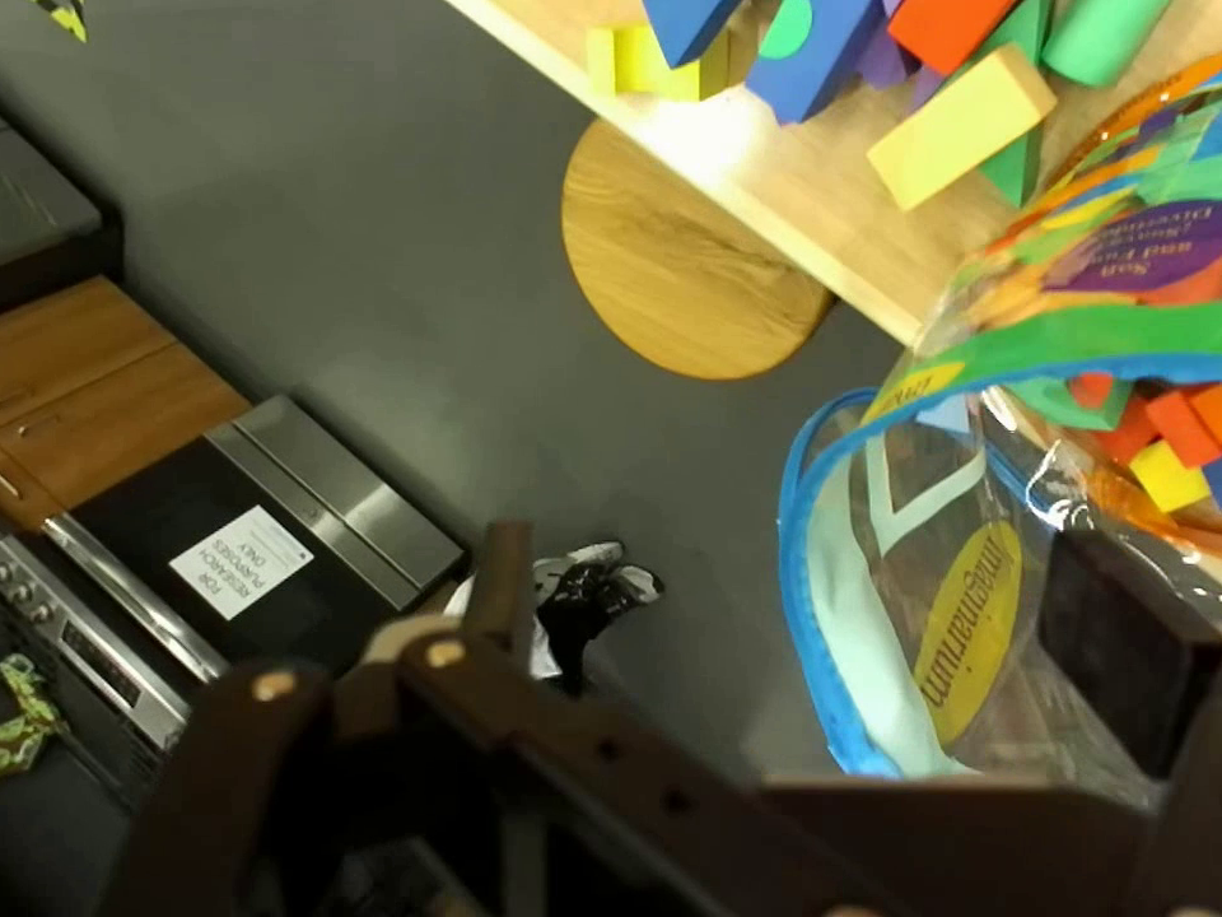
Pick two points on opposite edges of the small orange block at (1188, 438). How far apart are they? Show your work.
Actual span: about 3.7 cm
Opposite edges: (1161, 397), (1206, 463)
Apparent span = sqrt((1206 - 1161)^2 + (463 - 397)^2) = 80 px
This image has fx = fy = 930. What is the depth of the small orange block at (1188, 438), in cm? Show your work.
Distance from the camera = focal length * actual span / apparent span = 930 * 3.7 / 80 = 43.0 cm
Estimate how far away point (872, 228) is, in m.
0.559
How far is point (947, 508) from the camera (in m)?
0.513
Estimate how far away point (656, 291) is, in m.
1.068
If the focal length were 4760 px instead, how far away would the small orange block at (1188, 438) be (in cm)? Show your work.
Distance from the camera = focal length * actual span / apparent span = 4760 * 3.7 / 80 = 220.2 cm
